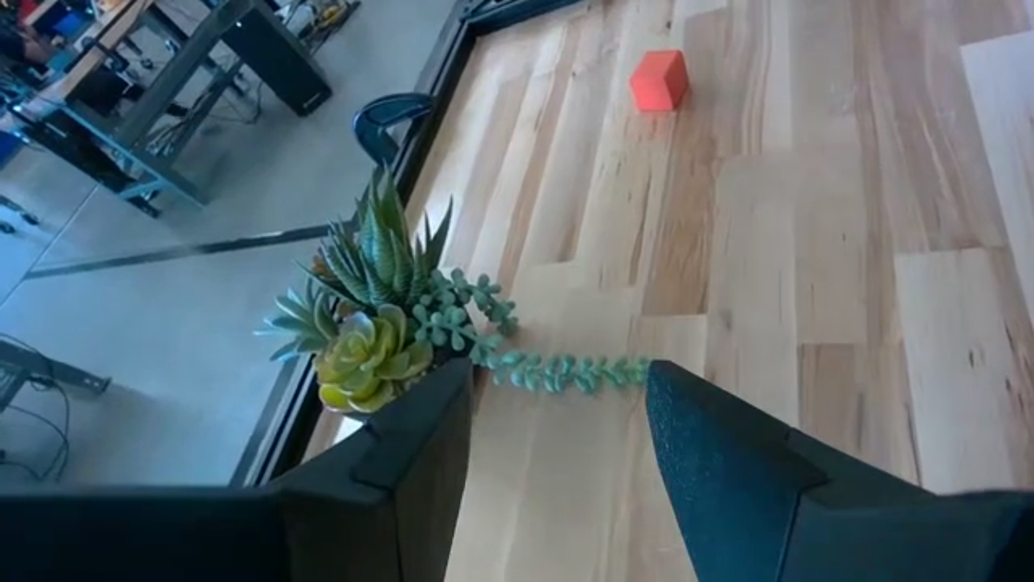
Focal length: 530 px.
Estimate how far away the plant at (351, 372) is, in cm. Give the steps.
True size ≈ 5.7 cm
Edges: (321, 397), (405, 329)
Apparent size = √((405 − 321)² + (397 − 329)²) = 108 px
Depth = focal length × true size ÷ apparent size = 530 × 5.7 ÷ 108 = 28.0 cm
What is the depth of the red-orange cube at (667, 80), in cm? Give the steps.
True size ≈ 4.4 cm
Edges: (630, 80), (689, 80)
Apparent size = 689 − 630 = 59 px
Depth = focal length × true size ÷ apparent size = 530 × 4.4 ÷ 59 = 39.5 cm
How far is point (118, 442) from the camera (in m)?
2.25
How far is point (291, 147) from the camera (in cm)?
316.5
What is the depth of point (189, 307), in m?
2.63
